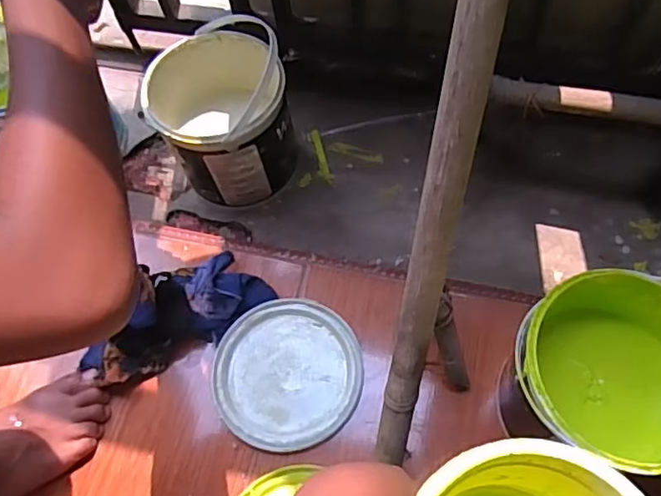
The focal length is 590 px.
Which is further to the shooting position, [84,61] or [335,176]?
[335,176]

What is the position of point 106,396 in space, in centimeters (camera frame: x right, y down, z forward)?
(-27.0, 17.8, 72.8)

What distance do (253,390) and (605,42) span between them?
25.96 inches

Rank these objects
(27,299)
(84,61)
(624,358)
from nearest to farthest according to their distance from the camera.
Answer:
(27,299) < (84,61) < (624,358)

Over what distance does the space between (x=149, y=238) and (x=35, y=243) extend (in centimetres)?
47.7

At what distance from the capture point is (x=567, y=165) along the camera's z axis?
88.6 cm

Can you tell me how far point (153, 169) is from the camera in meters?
0.971

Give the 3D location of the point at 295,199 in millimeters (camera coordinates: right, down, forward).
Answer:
(-54, -74, 901)

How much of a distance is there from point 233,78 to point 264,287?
1.061ft

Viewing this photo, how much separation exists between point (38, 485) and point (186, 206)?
16.35 inches

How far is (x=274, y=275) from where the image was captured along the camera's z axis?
31.55 inches

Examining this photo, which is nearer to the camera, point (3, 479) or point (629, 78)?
point (3, 479)

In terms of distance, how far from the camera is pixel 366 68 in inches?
37.37

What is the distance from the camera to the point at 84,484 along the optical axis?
69.7cm

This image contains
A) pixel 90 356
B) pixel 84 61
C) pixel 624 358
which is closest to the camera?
pixel 84 61

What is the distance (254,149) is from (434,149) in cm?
40.3

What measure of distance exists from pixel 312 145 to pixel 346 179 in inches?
3.12

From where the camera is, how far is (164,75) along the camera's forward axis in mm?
819

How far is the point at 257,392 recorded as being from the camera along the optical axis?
2.368 feet

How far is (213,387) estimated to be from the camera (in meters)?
0.724

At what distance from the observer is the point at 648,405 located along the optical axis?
594 millimetres

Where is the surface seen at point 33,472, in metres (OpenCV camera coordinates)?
(-0.333, 0.251, 0.684)

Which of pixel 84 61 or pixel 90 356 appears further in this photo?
pixel 90 356
